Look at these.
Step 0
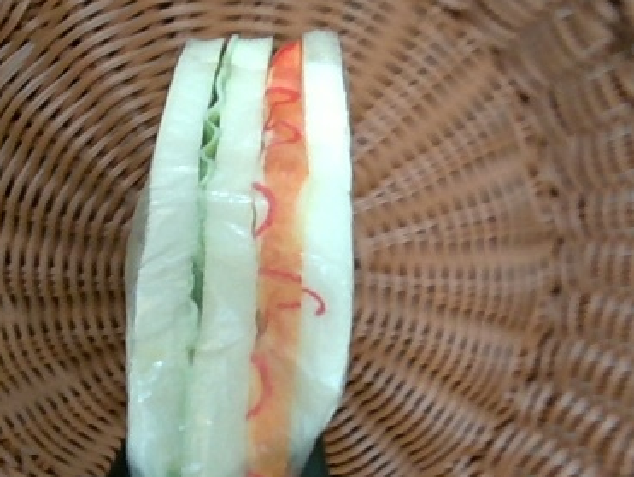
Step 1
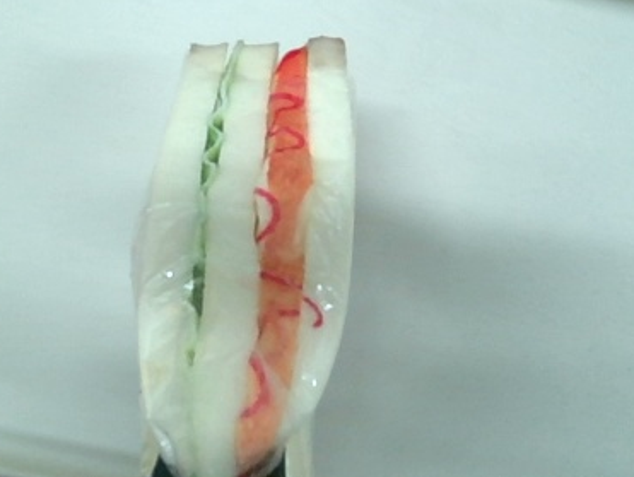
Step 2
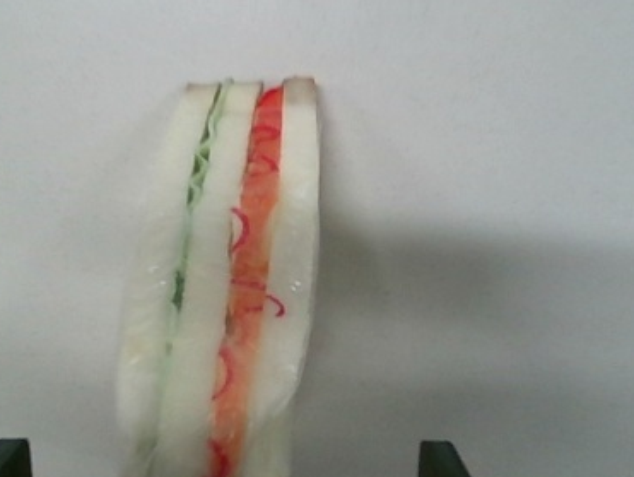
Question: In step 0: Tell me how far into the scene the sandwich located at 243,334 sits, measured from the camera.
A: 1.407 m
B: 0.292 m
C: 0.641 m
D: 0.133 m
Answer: D

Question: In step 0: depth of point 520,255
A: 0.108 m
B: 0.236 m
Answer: B

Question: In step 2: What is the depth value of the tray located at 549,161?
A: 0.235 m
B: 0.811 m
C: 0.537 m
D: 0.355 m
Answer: A

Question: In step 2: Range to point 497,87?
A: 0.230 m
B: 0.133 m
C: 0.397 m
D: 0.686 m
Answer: A

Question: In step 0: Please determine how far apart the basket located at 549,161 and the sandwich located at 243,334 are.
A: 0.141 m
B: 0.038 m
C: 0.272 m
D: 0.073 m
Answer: A

